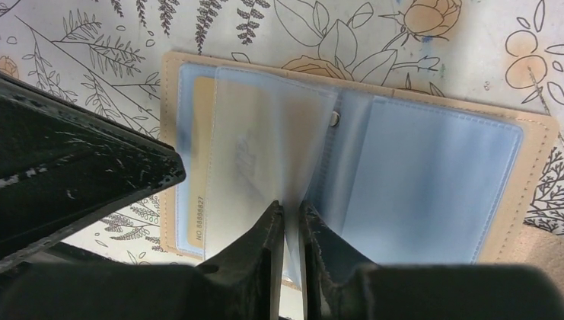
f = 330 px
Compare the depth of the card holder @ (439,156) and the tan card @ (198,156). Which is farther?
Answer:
the tan card
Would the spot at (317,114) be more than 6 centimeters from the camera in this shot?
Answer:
yes
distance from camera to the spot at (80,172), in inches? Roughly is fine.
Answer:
5 inches
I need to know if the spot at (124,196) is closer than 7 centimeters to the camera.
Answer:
no
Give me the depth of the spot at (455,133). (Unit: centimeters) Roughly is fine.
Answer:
12 centimeters
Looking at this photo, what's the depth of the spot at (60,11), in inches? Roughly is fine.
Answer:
7 inches
